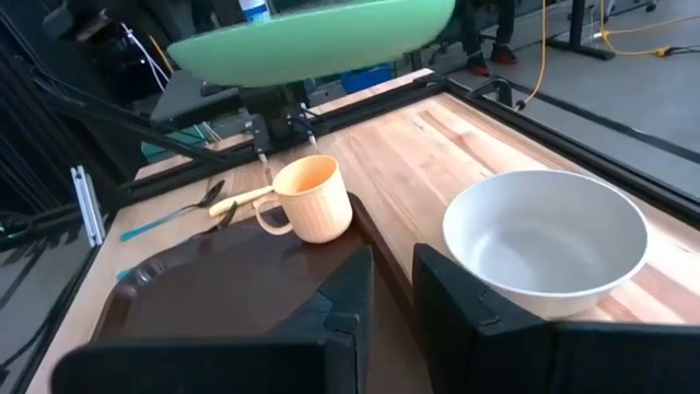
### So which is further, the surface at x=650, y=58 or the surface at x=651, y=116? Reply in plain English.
It's the surface at x=650, y=58.

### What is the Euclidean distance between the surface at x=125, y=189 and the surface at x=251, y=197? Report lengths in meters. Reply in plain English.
Around 0.316 metres.

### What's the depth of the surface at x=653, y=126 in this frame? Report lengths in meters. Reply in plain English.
That's 2.038 metres.

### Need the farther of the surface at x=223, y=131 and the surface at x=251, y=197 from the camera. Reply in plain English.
The surface at x=223, y=131 lies farther out.

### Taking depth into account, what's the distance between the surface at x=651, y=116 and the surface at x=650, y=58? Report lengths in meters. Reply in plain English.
About 0.970 metres.

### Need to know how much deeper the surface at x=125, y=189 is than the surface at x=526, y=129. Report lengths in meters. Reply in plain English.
Just about 0.160 metres.

